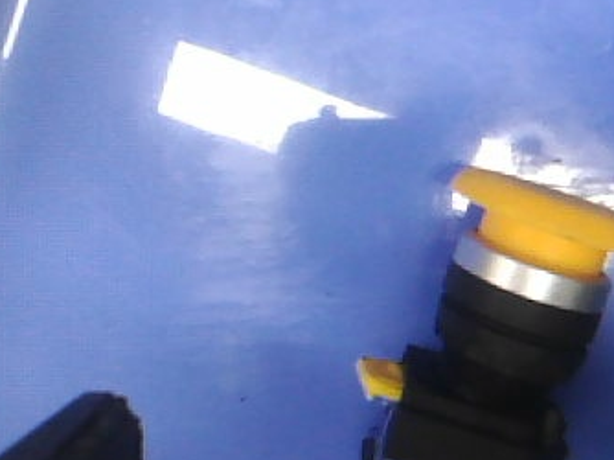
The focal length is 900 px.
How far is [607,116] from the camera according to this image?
7.24 inches

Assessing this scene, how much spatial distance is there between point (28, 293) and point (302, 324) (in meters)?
0.059

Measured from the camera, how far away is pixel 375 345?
193mm

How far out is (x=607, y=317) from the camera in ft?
0.613

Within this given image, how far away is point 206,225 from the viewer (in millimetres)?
195

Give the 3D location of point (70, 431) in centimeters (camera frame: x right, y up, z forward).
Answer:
(-2.6, -2.2, 10.2)

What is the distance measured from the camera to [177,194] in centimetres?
19.5

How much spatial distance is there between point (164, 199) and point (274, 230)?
0.96 inches

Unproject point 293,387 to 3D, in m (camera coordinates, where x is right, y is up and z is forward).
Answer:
(-0.003, -0.034, 0.195)

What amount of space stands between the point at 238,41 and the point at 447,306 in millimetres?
71

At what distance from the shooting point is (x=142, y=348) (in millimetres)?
198

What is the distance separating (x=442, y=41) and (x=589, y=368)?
0.076 m

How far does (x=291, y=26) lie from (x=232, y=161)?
0.101 feet

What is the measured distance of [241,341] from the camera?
0.196 meters

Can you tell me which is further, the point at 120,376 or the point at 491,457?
the point at 120,376

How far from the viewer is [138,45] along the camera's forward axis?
19.4 cm

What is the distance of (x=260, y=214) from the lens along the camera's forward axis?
0.194 metres

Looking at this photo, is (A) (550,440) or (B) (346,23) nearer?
(A) (550,440)

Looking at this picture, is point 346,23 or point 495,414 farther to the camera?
point 346,23

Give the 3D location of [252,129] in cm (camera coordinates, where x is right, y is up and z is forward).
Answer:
(-1.1, 2.1, 19.2)

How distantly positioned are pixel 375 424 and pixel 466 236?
50mm
